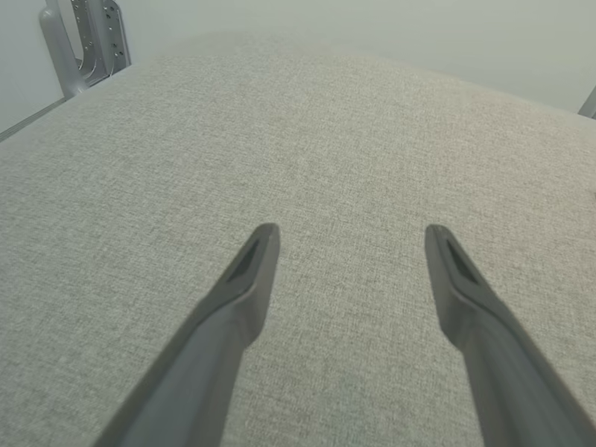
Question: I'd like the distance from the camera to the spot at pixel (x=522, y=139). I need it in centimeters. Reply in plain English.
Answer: The z-distance from the camera to the spot at pixel (x=522, y=139) is 29.2 centimeters.

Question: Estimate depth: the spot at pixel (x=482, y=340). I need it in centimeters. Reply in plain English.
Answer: The estimated depth of the spot at pixel (x=482, y=340) from the camera is 6.9 centimeters.

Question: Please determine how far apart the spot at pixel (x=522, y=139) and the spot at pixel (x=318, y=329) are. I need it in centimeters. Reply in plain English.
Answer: The spot at pixel (x=318, y=329) lies at a distance from the spot at pixel (x=522, y=139) of about 25.5 centimeters.

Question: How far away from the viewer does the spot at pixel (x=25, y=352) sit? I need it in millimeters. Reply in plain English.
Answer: The distance from the camera to the spot at pixel (x=25, y=352) is 154 millimeters.

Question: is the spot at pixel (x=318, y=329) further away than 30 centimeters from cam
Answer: Nope

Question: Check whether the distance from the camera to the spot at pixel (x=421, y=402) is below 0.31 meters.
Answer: Yep

